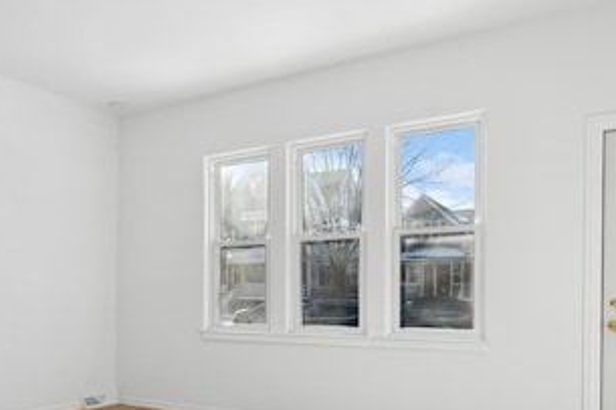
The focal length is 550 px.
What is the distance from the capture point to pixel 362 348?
14.2 feet

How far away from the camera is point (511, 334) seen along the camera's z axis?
3739 millimetres

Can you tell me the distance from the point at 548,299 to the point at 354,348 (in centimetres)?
152

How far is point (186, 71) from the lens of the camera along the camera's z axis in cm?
494

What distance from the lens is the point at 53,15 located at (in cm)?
404

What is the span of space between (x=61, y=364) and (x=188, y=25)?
131 inches

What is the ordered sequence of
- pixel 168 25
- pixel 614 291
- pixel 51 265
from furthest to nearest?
pixel 51 265
pixel 168 25
pixel 614 291

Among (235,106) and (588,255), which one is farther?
(235,106)

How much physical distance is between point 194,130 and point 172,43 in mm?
1249

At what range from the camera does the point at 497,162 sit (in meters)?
4.00

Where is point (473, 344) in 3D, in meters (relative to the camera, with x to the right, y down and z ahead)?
(1.19, 1.01, 3.85)

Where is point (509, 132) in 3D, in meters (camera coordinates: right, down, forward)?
(1.41, -0.48, 3.99)

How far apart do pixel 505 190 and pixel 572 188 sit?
1.41 feet

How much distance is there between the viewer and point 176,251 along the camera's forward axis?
550 cm

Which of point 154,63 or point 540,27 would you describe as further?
point 154,63

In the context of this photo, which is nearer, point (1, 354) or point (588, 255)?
point (588, 255)

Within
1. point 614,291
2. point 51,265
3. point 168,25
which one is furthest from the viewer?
point 51,265

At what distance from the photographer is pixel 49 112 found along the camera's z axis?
5428mm

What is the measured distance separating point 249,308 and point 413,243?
1711 millimetres

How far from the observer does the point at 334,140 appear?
15.8 ft

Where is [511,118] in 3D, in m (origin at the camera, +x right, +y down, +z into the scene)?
(1.43, -0.57, 4.00)

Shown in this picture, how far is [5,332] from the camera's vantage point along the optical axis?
4751 millimetres

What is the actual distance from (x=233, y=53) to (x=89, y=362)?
331 centimetres
